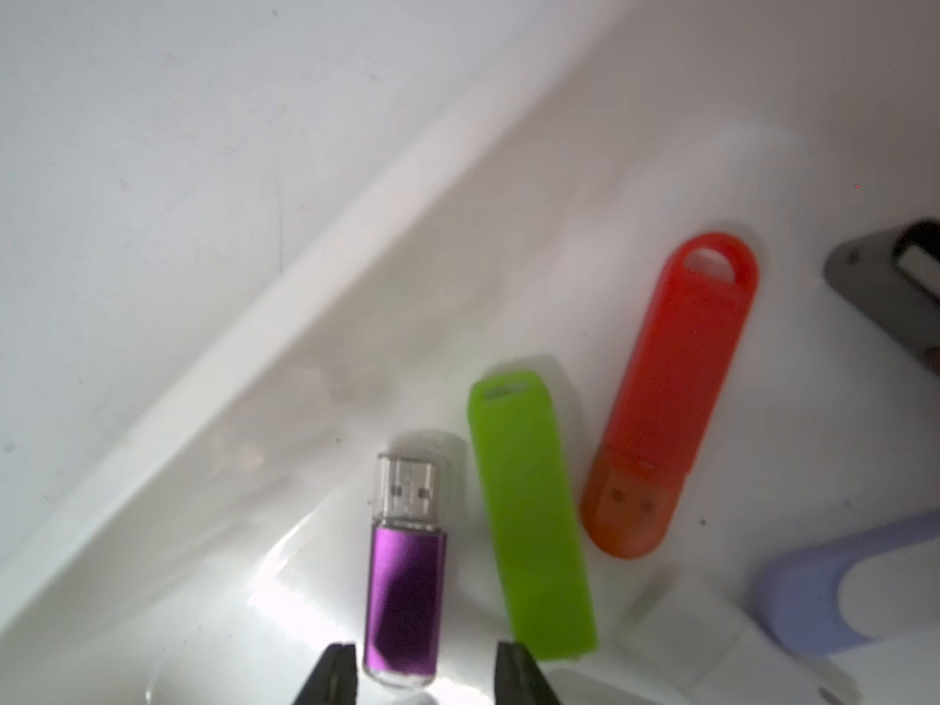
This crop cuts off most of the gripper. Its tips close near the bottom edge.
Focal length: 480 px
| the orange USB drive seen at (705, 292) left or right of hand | right |
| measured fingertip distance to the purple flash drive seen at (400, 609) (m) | 0.014 |
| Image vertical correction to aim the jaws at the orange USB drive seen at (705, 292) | up |
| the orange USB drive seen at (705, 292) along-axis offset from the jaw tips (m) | 0.030 |
